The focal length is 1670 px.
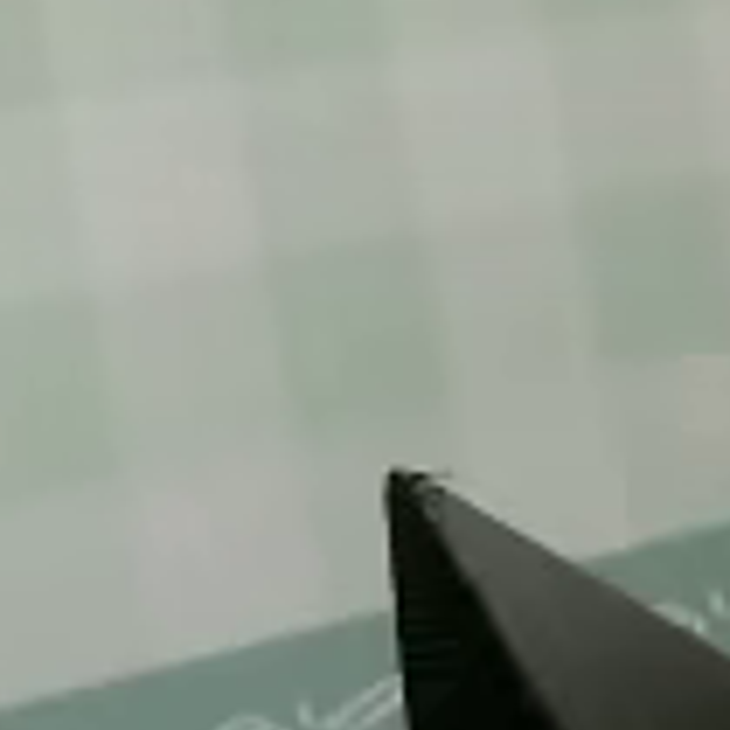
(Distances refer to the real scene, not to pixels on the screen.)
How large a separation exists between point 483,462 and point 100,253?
0.334ft

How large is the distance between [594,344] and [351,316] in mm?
62

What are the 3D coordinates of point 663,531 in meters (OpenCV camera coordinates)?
(0.070, 0.039, 0.409)

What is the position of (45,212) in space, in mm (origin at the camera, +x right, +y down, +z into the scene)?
(-68, -33, 353)

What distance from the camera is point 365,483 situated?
1.251 feet

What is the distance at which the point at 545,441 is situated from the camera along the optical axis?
398mm

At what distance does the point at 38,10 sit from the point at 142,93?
0.095 ft

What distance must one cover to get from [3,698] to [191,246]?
4.12 inches

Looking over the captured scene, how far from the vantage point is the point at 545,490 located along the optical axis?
39.8 centimetres

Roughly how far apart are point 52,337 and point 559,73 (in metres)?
0.14

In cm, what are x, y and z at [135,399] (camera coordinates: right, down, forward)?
(-5.0, 0.8, 36.1)

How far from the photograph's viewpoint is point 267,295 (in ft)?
1.22

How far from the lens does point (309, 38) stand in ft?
1.23

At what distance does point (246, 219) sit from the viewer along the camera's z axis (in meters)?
0.37

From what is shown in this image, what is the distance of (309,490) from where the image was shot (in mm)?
376

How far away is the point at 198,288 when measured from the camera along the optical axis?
36.6cm

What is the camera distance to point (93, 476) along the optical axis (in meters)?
0.36

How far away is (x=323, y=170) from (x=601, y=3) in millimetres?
82
